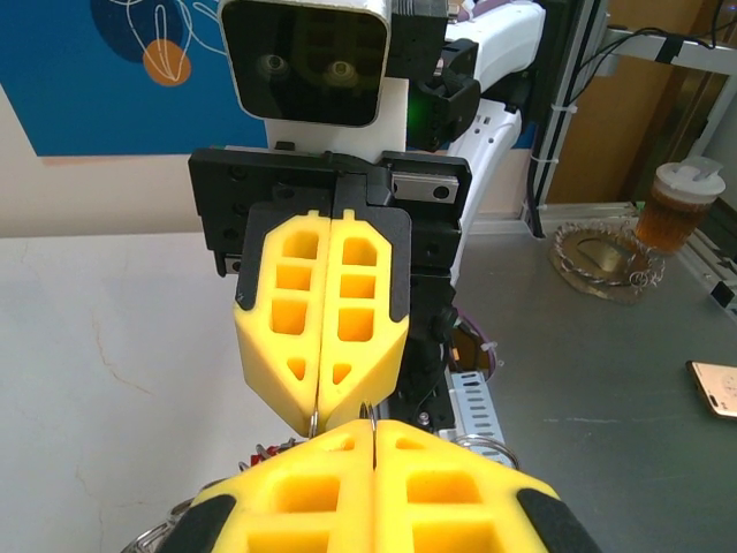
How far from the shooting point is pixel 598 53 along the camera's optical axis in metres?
0.608

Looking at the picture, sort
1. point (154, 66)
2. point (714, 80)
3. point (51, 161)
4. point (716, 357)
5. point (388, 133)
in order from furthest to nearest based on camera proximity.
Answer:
point (714, 80) > point (51, 161) > point (154, 66) > point (716, 357) > point (388, 133)

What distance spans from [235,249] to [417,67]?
0.318ft

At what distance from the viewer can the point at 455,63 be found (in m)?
0.278

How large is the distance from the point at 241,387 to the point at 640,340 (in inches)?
20.29

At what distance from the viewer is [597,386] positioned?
0.539 metres

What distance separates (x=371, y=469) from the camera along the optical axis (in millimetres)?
71

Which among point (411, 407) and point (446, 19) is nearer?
point (446, 19)

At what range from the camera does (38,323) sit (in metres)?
0.598

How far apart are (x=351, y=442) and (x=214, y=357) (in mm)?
520

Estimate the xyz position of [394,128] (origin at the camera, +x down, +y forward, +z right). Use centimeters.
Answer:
(-5.4, 16.6, 0.9)

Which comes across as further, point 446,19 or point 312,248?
point 312,248

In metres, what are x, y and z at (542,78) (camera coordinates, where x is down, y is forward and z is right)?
(-0.198, 0.452, 0.175)

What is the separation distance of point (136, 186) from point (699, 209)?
871 mm

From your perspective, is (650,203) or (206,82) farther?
(650,203)

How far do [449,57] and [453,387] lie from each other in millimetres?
375

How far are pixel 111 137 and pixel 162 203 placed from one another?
0.124 m

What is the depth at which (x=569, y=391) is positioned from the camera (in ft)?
1.747

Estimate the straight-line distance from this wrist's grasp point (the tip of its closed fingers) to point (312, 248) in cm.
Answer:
6.9

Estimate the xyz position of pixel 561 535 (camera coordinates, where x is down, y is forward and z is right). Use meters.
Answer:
(0.032, 0.055, 0.023)

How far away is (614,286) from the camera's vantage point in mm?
661

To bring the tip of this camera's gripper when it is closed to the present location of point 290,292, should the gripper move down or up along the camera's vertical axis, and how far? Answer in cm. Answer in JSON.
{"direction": "up", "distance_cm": 3.0}

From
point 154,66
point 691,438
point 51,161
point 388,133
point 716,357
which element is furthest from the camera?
point 51,161

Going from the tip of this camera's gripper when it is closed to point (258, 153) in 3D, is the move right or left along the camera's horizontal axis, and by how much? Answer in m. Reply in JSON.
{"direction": "left", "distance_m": 0.040}

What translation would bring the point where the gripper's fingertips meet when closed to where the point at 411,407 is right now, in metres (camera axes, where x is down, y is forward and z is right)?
(0.111, 0.409, 0.046)

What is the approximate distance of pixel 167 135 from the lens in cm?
67.9

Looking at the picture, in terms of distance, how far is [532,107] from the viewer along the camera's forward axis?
0.464 metres
